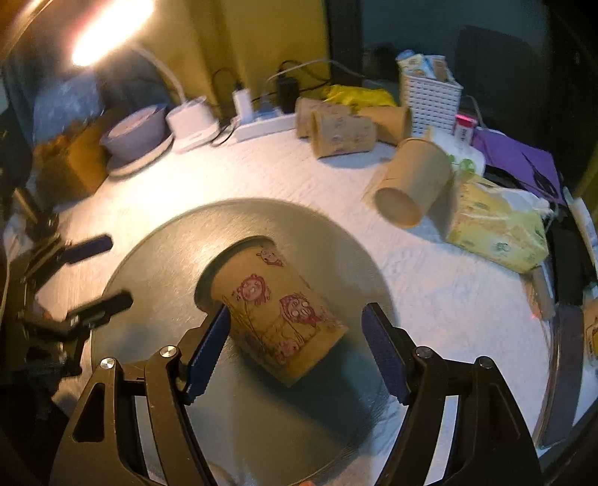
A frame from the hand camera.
### distance camera the surface at (240, 106)
Roughly is fine.
Around 347 mm.

### What's the range from the camera to the surface at (372, 75)? Roughly is fine.
Around 377 mm.

### Say the depth of the surface at (275, 415). Roughly is fine.
Around 131 mm.

### Quick check: how far is the surface at (357, 255) from the surface at (231, 77)? Roughly is fine.
Around 406 mm.

### Estimate the extra distance from the camera to the surface at (231, 77) compared with the surface at (357, 255). Roughly is fine.
Around 140 mm.

